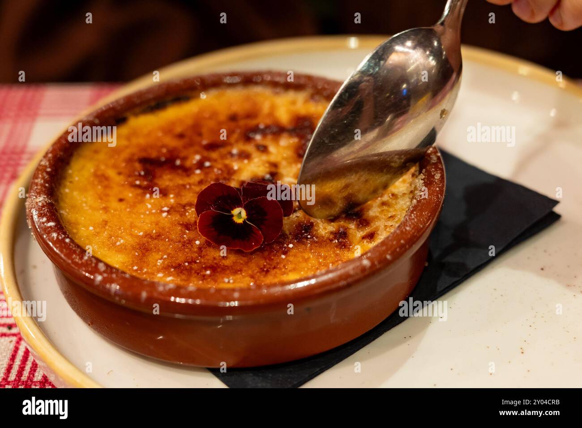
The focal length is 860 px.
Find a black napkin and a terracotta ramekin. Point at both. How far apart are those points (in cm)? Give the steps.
Black napkin: pixel (448, 257), depth: about 28.1 cm
Terracotta ramekin: pixel (245, 307), depth: about 23.4 cm
Offset in the image plane: about 6.5 cm
Depth offset = 28.1 - 23.4 = 4.7 cm
Straight-line distance = sqrt(offset in the image plane^2 + depth offset^2) = sqrt(6.5^2 + 4.7^2) = 8.0 cm
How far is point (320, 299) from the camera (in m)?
0.24
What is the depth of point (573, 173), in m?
0.31
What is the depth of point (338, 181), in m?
0.27
